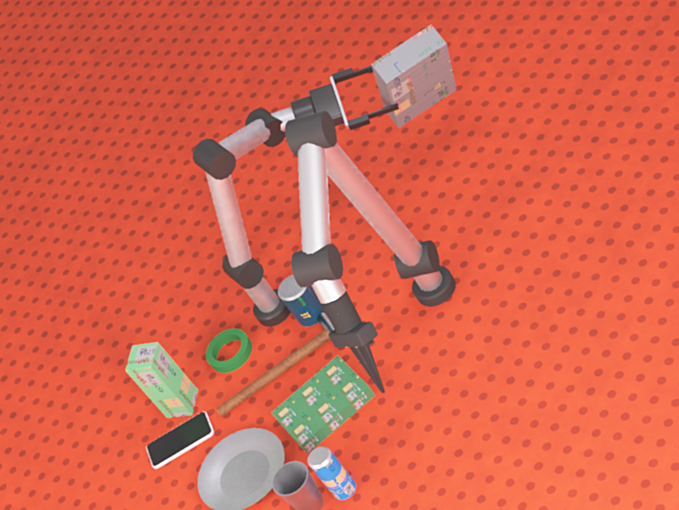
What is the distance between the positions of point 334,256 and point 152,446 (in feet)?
2.743

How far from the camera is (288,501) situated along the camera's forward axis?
380.1cm

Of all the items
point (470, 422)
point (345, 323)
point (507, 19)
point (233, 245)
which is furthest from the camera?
point (507, 19)

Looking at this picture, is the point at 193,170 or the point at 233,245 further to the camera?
the point at 193,170

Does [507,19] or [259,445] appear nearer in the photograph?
[259,445]

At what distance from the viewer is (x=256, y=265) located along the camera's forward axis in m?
4.127

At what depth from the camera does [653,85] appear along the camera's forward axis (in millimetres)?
4204

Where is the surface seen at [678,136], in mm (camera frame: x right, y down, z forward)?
(752, -262, 4072)

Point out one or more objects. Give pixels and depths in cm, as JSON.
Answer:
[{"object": "hammer", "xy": [279, 367], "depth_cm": 412.3}, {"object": "can", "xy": [332, 473], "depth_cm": 376.9}]

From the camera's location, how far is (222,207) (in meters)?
4.023

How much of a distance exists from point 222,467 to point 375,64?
0.951 m

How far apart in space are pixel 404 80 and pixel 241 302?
2.222 feet

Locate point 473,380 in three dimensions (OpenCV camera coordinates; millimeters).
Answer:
(283, 265, 3891)

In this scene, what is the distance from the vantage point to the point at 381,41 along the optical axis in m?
4.720

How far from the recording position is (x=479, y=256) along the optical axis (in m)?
4.106

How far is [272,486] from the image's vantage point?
3.805m

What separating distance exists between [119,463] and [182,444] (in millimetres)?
167

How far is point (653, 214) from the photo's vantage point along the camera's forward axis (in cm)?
396.2
